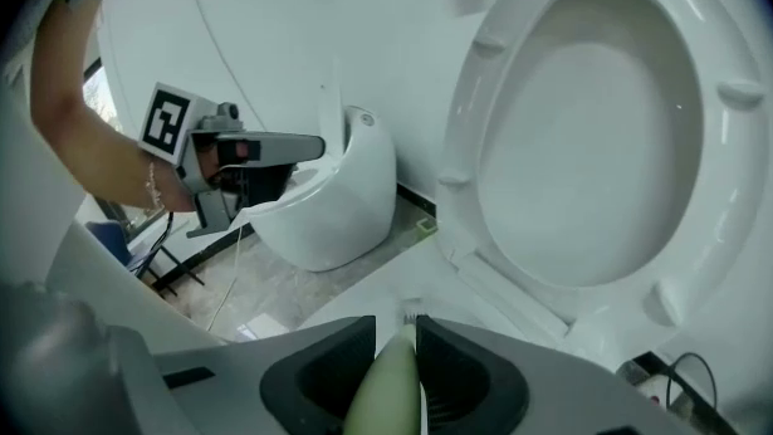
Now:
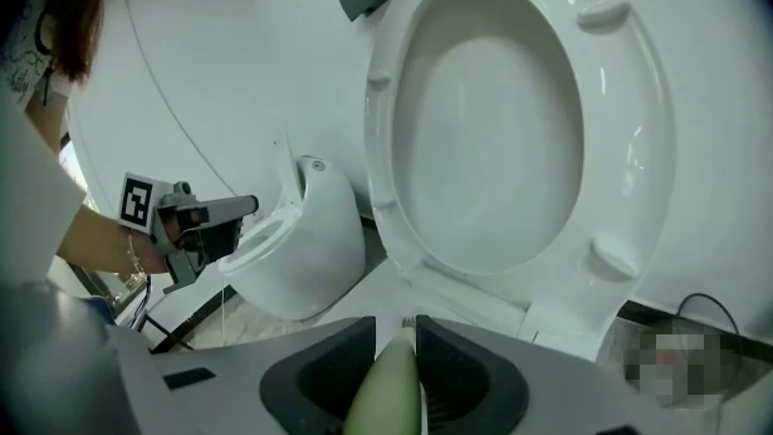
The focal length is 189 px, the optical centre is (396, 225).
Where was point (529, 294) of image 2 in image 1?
[577, 312]
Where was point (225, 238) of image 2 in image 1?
[274, 183]
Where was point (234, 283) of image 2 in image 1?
[254, 223]
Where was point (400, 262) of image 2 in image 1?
[452, 245]
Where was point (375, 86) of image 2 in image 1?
[480, 50]
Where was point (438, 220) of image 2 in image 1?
[509, 215]
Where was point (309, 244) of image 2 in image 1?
[341, 200]
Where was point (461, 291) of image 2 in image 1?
[512, 291]
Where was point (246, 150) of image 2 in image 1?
[287, 91]
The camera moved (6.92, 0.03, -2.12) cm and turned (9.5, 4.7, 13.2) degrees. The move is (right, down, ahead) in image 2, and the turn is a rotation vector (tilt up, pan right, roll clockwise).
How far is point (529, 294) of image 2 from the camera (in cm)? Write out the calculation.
Same point in image 1: (577, 312)
Lens distortion: too large to triangulate
Depth ≈ 17.8 cm
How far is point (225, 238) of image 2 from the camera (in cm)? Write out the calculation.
Same point in image 1: (274, 183)
Lens distortion: too large to triangulate
Depth ≈ 22.7 cm
